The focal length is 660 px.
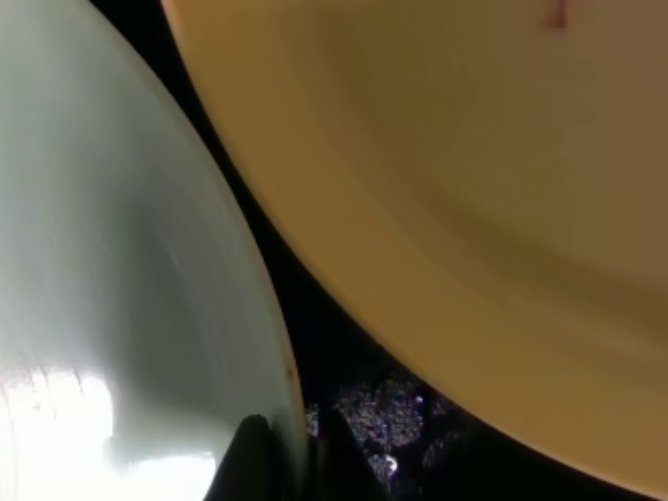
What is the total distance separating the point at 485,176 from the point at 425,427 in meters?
0.04

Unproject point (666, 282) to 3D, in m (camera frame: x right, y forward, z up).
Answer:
(0.047, 0.098, -0.005)

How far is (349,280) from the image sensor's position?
0.08 m

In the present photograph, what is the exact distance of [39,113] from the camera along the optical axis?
3.32 inches

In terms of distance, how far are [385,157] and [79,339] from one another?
0.05 meters

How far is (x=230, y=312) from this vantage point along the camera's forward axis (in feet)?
0.30

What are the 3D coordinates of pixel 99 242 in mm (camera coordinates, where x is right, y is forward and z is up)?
(-33, 90, 1)

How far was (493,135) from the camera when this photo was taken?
9.1 centimetres

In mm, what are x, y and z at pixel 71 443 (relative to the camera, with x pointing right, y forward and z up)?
(-42, 101, -31)

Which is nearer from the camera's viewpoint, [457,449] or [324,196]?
[324,196]

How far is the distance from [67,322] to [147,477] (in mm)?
28

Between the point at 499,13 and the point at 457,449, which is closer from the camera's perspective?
the point at 499,13

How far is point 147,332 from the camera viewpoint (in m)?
0.10

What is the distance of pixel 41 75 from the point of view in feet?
0.27

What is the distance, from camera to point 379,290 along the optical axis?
85 millimetres

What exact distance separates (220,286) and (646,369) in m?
0.06

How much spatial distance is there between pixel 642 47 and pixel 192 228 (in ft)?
0.21

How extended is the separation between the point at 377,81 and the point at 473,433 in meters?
0.06

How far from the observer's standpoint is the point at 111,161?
0.284ft

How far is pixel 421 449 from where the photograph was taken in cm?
10.9
